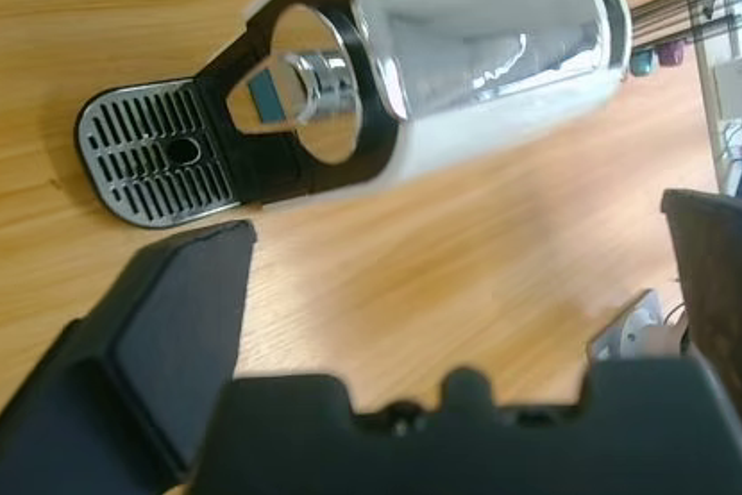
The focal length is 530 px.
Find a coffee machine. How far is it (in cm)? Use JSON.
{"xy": [435, 67], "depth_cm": 22.0}
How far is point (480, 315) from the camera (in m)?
0.549
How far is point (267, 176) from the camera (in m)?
0.319
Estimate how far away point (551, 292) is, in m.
0.633
